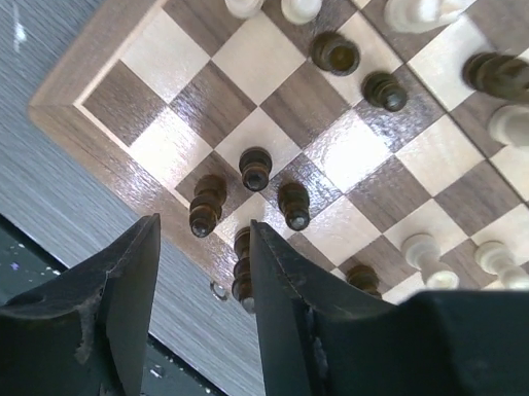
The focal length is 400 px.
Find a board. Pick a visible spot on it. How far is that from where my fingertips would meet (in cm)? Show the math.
Where the fingertips would meet: at (202, 230), depth ≈ 14.9 cm
Board: at (169, 84), depth ≈ 18.6 cm
Forward = object depth - fingertip depth = 18.6 - 14.9 = 3.7 cm
Right of the fingertips ≈ -1.6 cm
Down from the fingertips ≈ -6.3 cm
Total distance = √(forward² + right² + down²) = √(3.7² + (-1.6)² + (-6.3)²) = 7.5 cm
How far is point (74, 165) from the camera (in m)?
0.235
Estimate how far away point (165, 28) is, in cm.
17.7
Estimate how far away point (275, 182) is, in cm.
19.9
